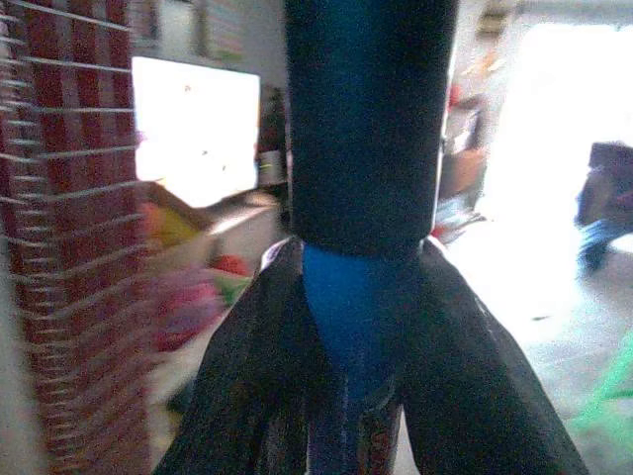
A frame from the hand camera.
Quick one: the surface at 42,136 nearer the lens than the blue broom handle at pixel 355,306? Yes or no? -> No.
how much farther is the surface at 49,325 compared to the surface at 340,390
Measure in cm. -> 42.1 centimeters.
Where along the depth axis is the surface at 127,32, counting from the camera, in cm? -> 51.8 centimeters.
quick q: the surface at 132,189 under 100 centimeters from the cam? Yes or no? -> Yes.
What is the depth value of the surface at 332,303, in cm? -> 6.4 centimeters.
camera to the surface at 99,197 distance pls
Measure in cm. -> 52.7 centimeters.
